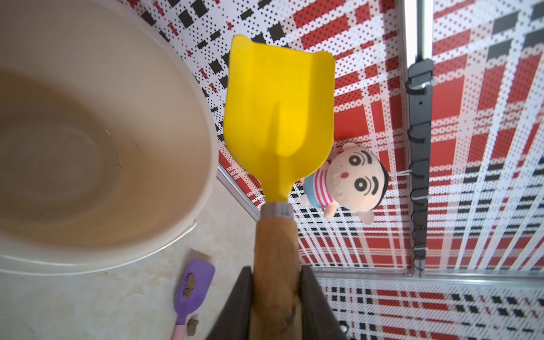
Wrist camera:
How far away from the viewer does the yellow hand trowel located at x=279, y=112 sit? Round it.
5 inches
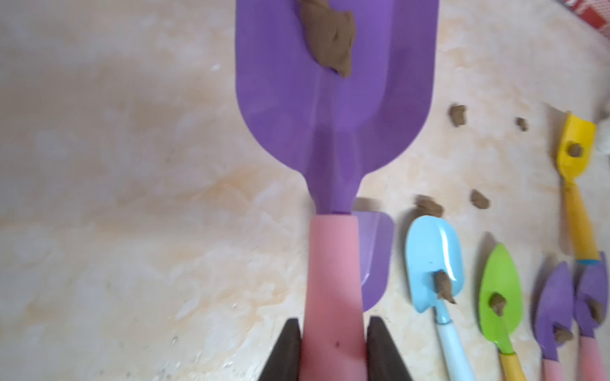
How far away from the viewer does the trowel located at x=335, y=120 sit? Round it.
5 inches
